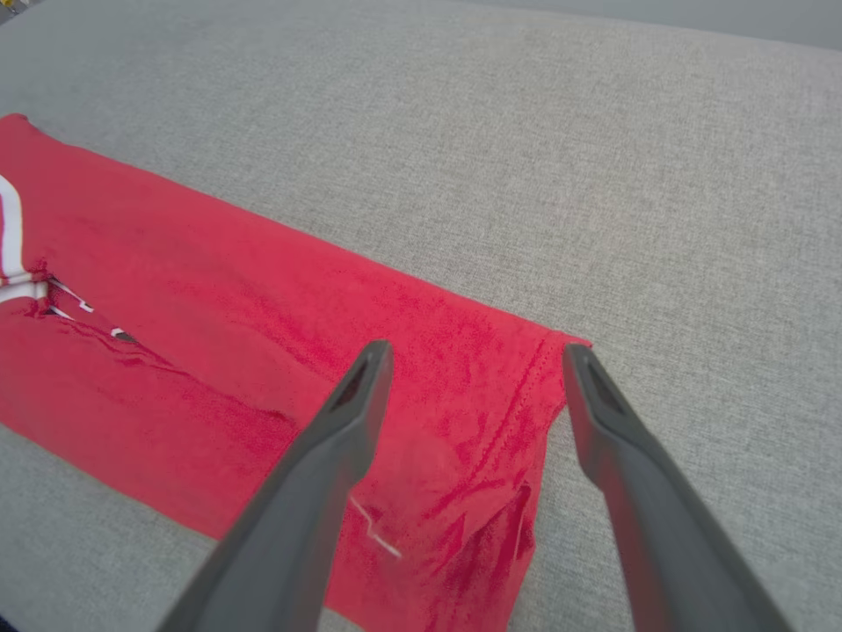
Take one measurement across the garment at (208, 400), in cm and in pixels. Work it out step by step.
True span: about 14.5 cm
Opposite edges: (164, 512), (279, 225)
Span in pixels = sqrt((279 - 164)^2 + (512 - 225)^2) = 309 px
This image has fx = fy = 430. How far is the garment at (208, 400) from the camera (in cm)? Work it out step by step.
Distance = focal length * true span / span in pixels = 430 * 14.5 / 309 = 20.2 cm
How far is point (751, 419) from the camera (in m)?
0.171
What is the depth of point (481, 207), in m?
0.229
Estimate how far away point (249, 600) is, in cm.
5.3
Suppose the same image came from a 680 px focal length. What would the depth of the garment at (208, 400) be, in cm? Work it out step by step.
Distance = focal length * true span / span in pixels = 680 * 14.5 / 309 = 31.9 cm
